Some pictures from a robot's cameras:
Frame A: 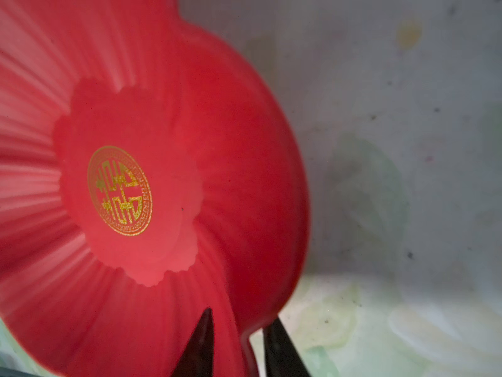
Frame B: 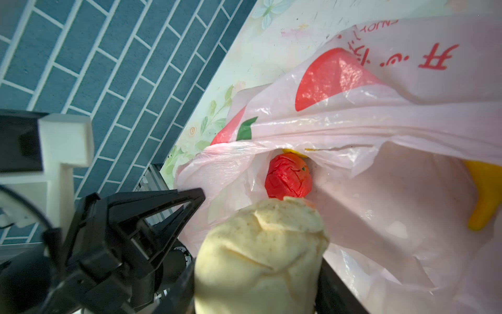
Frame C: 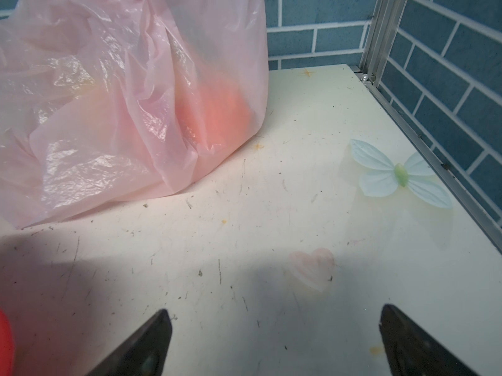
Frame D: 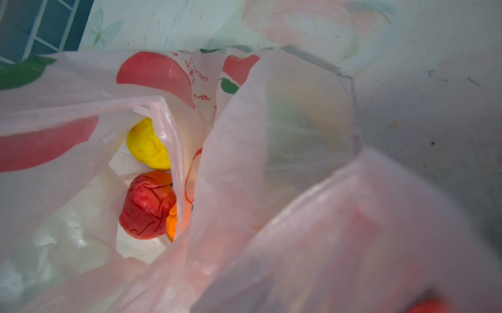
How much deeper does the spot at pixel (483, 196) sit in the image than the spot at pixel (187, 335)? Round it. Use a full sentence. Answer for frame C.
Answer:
The depth offset of the spot at pixel (483, 196) relative to the spot at pixel (187, 335) is 3 inches.
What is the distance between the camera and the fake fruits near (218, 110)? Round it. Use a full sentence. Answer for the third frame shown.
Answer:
The fake fruits near (218, 110) are at a depth of 8 inches.
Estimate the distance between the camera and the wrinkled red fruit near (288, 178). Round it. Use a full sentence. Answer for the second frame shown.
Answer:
The picture puts the wrinkled red fruit near (288, 178) at a depth of 9 inches.
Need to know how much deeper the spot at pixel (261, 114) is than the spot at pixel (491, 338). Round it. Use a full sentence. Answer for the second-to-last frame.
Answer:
The additional distance from the camera to the spot at pixel (261, 114), beyond the spot at pixel (491, 338), is 5 inches.
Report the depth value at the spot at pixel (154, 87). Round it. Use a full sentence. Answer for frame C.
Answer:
Relative to the camera, the spot at pixel (154, 87) sits at a depth of 7 inches.
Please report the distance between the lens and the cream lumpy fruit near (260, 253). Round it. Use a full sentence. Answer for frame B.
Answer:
Along the camera's viewing axis, the cream lumpy fruit near (260, 253) is 3 inches out.
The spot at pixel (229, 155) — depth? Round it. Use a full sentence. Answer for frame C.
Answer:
The camera sees the spot at pixel (229, 155) at a depth of 10 inches.
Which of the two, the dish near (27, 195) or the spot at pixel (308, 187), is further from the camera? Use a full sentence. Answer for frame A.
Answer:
Of the dish near (27, 195) and the spot at pixel (308, 187), the more distant from the viewpoint is the dish near (27, 195).
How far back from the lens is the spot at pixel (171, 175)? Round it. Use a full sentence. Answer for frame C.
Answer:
The distance from the camera to the spot at pixel (171, 175) is 8 inches.
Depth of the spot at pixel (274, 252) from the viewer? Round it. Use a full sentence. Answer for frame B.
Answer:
The camera's distance to the spot at pixel (274, 252) comes out to 3 inches.
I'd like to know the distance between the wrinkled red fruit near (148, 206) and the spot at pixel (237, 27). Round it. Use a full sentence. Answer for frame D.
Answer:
The Euclidean distance from the wrinkled red fruit near (148, 206) to the spot at pixel (237, 27) measures 10 inches.
